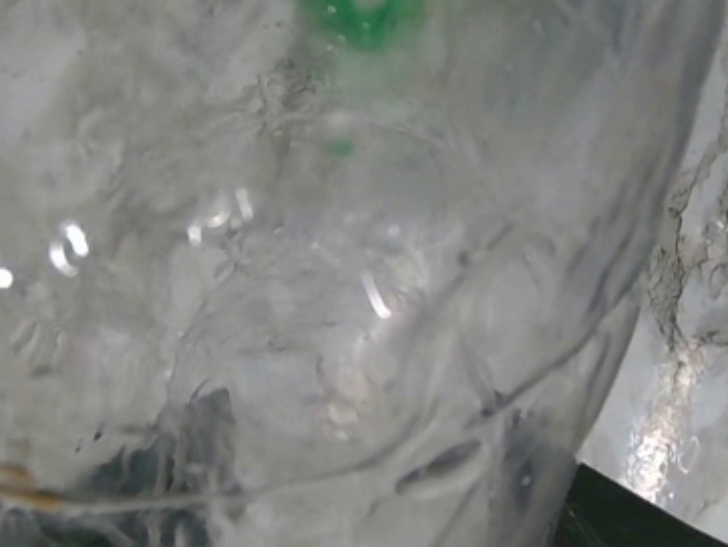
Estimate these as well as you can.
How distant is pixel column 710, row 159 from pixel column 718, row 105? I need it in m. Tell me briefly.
Looks like 0.030 meters.
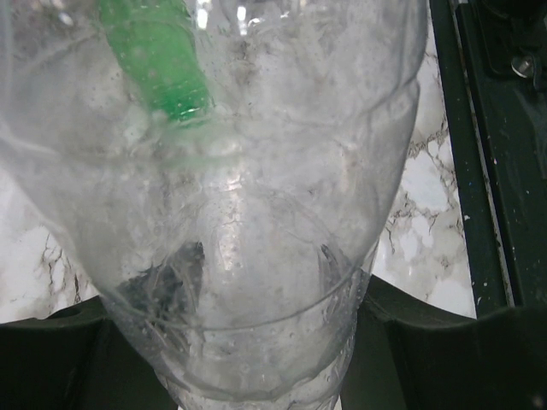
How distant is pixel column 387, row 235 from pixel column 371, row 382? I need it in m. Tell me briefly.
Looks like 0.208 meters.
